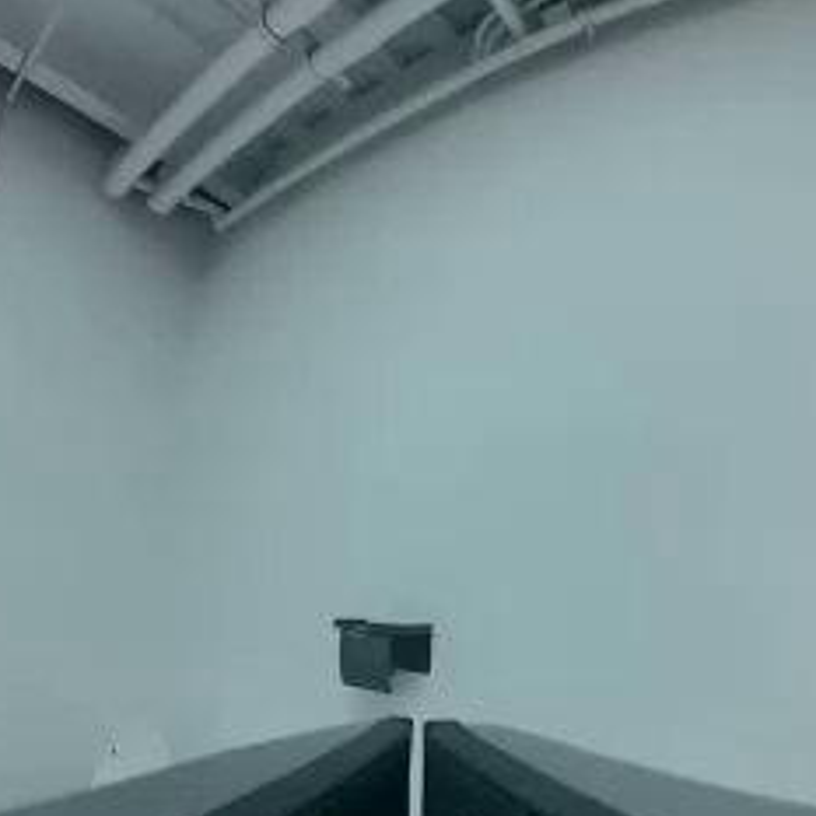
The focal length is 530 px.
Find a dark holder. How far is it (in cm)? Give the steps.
Pixel: (372, 649)
Edge pixels: (341, 656), (429, 656)
Apparent span = 429 - 341 = 88 px
True span ~ 17.3 cm
Distance from the camera = focal length * true span / apparent span = 530 * 17.3 / 88 = 104.2 cm
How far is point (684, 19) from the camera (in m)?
0.994
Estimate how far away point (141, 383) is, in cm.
179.5
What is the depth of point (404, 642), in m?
1.026
